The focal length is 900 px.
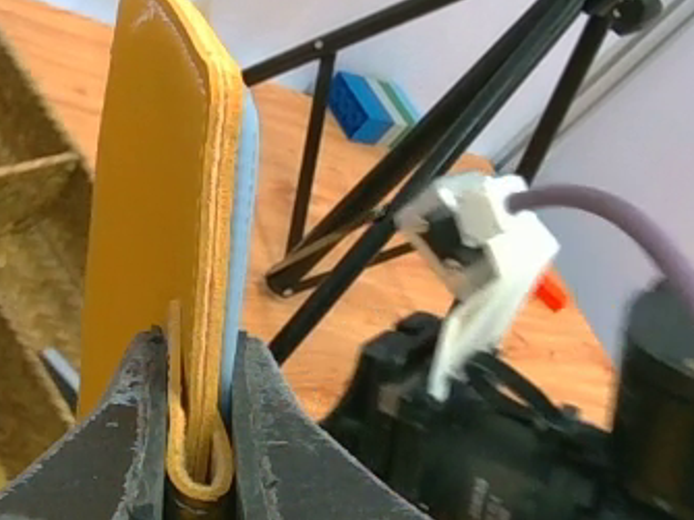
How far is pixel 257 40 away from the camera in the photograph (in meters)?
0.809

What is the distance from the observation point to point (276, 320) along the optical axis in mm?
599

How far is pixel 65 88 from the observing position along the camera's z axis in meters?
0.616

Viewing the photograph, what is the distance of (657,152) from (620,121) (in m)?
0.059

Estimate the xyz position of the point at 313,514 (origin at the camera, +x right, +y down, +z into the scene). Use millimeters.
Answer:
(-3, 22, 79)

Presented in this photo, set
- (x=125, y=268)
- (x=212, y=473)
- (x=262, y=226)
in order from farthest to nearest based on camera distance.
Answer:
1. (x=262, y=226)
2. (x=125, y=268)
3. (x=212, y=473)

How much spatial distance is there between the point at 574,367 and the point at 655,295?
1.945ft

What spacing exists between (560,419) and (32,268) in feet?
0.922

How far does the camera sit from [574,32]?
0.942m

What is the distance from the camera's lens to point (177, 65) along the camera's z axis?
0.416ft

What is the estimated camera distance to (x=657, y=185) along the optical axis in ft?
3.165

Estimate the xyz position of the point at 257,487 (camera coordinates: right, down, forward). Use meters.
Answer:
(-0.009, 0.022, 0.085)

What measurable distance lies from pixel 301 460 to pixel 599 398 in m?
0.795

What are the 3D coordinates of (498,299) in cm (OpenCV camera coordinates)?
(5.1, 1.4, 32.1)

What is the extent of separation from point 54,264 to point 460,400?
0.252 meters

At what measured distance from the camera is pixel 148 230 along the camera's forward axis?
0.466 feet

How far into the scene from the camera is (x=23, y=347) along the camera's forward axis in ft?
1.188

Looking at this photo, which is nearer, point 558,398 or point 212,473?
point 212,473

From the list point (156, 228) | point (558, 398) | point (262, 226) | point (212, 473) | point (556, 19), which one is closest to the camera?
point (212, 473)

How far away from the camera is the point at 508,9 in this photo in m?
0.910

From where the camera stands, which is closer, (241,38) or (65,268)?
(65,268)

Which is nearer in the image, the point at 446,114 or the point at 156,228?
the point at 156,228
